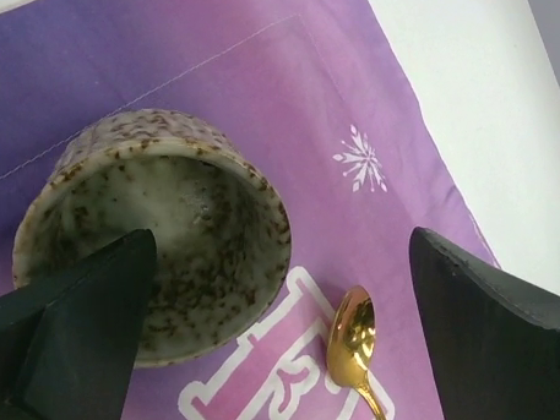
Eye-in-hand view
the spot at pixel (103,374) camera range:
111 mm
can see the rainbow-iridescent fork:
false
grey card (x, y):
grey card not found
the spot at pixel (217,296) compared to the placemat seen at (248,47), nearer:
the spot at pixel (217,296)
